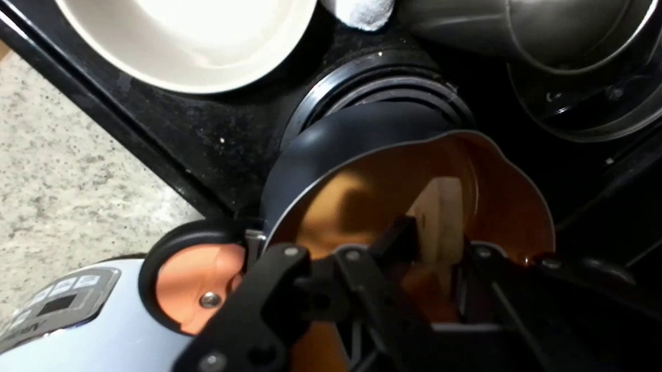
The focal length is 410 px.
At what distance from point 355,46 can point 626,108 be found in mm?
304

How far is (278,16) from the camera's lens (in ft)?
1.012

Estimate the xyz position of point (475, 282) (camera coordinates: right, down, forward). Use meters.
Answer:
(0.041, 0.027, 0.114)

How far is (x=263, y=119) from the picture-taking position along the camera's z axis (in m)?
0.376

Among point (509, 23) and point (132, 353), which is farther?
point (132, 353)

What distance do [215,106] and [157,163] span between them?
7.3 centimetres

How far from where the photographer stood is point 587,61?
0.207m

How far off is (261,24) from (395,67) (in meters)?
0.127

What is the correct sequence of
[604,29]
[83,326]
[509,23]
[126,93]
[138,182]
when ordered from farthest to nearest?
[138,182], [126,93], [83,326], [604,29], [509,23]

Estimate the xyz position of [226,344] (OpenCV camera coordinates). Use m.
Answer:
(-0.023, 0.034, 0.088)

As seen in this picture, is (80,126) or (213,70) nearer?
(213,70)

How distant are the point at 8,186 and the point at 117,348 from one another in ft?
0.719

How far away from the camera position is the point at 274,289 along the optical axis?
10.7 centimetres

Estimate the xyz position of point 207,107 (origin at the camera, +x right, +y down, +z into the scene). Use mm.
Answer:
(-109, -70, 364)

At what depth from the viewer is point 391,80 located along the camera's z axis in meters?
0.372

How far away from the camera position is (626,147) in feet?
1.450

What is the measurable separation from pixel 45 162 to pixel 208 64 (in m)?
0.219

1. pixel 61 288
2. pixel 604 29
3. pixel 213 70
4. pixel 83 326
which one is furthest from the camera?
pixel 61 288

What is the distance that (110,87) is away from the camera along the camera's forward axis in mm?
345

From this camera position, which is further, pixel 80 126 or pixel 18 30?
pixel 80 126

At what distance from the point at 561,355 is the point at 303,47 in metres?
0.328

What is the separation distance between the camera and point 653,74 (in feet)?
1.358

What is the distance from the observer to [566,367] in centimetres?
7.2
